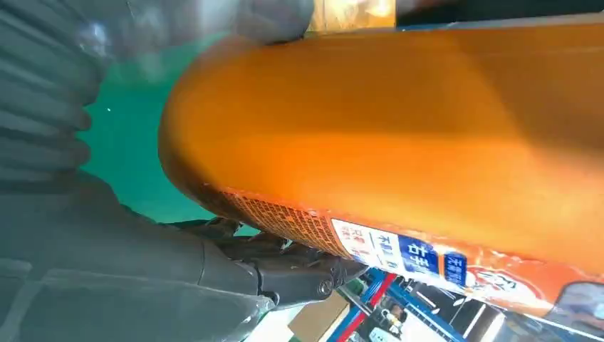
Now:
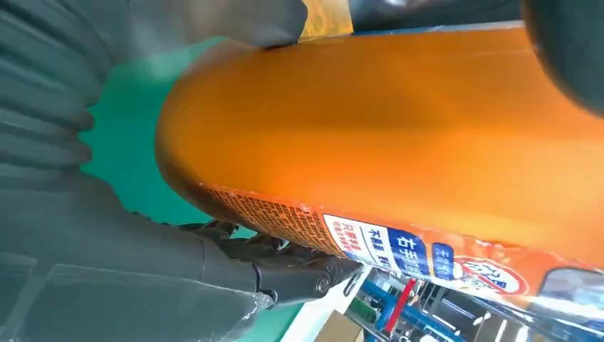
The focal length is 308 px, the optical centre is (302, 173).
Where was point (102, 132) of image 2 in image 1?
[134, 110]
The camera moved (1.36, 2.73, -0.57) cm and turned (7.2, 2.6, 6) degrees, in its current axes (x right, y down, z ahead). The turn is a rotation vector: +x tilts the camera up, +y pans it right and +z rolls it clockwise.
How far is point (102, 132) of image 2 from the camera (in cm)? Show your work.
Same point in image 1: (134, 110)
Lens distortion: small
Corrected for the turn = (134, 110) rotated by (-7.2, -2.6, -6) degrees = (114, 167)
Disparity in y = 167 - 132 = 35 px
Pixels from centre = 167 - 173 = -6 px
Depth = (focal length * move down - pixels from centre * move ahead) / disparity = (308 * 2.73 - (-6) * (-0.57)) / 35 = (840.84 - 3.42) / 35 = 837.42 / 35 = 23.9 cm
